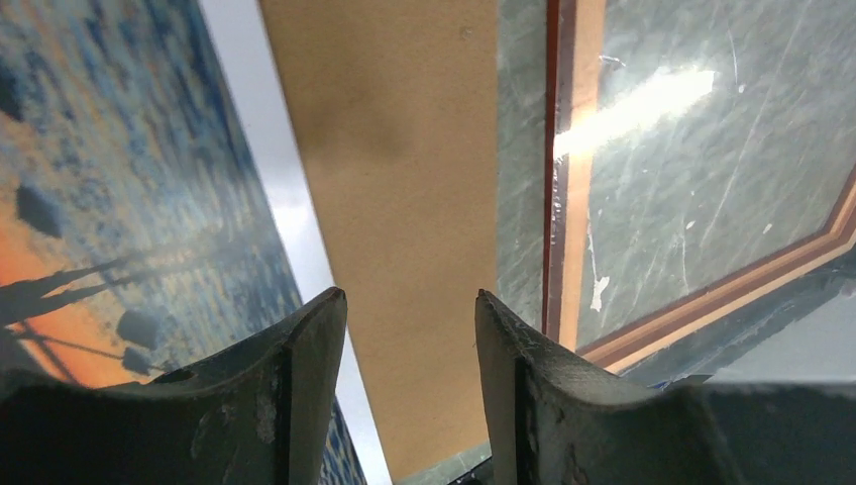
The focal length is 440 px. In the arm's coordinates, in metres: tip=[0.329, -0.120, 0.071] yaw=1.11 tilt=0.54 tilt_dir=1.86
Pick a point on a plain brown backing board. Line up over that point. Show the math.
Plain brown backing board: pixel (388, 63)
Spot straight below the gripper: (361, 223)
Error right in the picture: about 0.014 m
Error up in the picture: about 0.066 m
Picture right, in the arm's axes = (cos(yaw), sin(yaw)) = (cos(1.11), sin(1.11)) = (0.445, 0.896)
Picture up, in the arm's axes = (-sin(yaw), cos(yaw)) = (-0.896, 0.445)
Move = error right * picture right + error up * picture up = 0.014 * (0.445, 0.896) + 0.066 * (-0.896, 0.445) = (-0.053, 0.042) m
New position = tip + move = (0.329, -0.120) + (-0.053, 0.042) = (0.276, -0.078) m
Length of the move = sqrt((-0.053)^2 + 0.042^2) = 0.068 m
Lined up before moving (within 0.02 m)? 0.068 >= 0.02, so no
